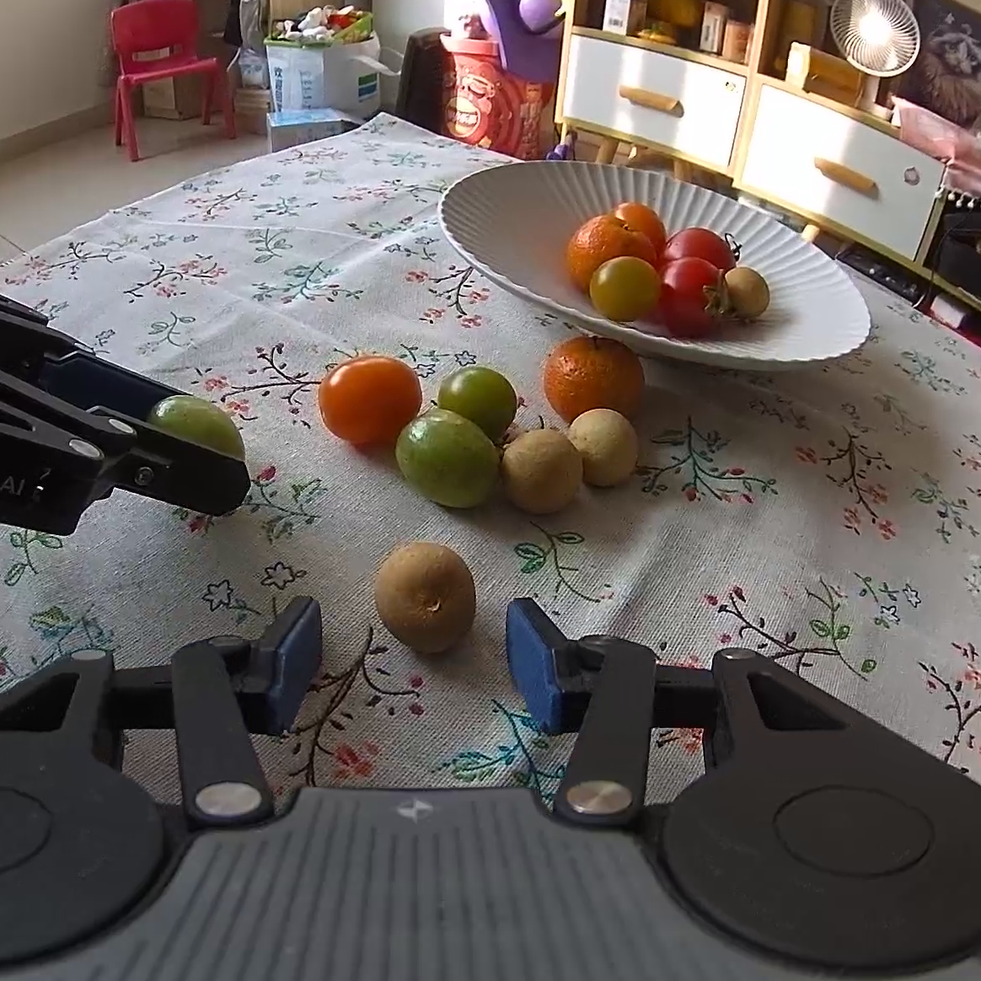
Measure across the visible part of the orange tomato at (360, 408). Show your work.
True size ≈ 3.3 cm
Edges: (338, 437), (398, 359)
Size in the image = √((398 − 338)² + (437 − 359)²) = 98 px
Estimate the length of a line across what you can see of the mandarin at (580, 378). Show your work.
True size ≈ 3.7 cm
Edges: (541, 383), (643, 372)
Size in the image = √((643 − 541)² + (383 − 372)²) = 103 px
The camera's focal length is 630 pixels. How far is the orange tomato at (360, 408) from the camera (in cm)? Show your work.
Depth = focal length × true size / size in the image = 630 × 3.3 / 98 = 21.2 cm
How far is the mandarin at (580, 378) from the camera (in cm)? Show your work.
Depth = focal length × true size / size in the image = 630 × 3.7 / 103 = 22.6 cm
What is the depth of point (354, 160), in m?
0.45
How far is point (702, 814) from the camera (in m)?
0.05
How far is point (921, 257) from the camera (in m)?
0.78
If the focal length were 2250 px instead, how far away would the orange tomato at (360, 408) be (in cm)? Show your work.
Depth = focal length × true size / size in the image = 2250 × 3.3 / 98 = 75.8 cm
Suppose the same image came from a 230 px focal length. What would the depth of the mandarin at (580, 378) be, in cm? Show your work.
Depth = focal length × true size / size in the image = 230 × 3.7 / 103 = 8.3 cm
